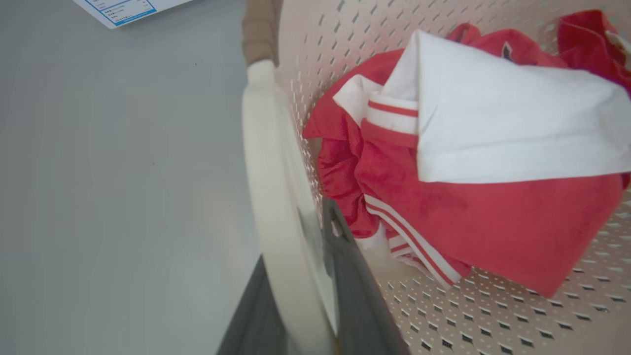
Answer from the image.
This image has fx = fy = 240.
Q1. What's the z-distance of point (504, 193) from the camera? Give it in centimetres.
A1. 15.0 centimetres, roughly.

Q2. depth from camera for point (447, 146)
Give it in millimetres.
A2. About 144 millimetres from the camera.

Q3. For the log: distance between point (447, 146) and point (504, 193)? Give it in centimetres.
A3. Approximately 4.9 centimetres.

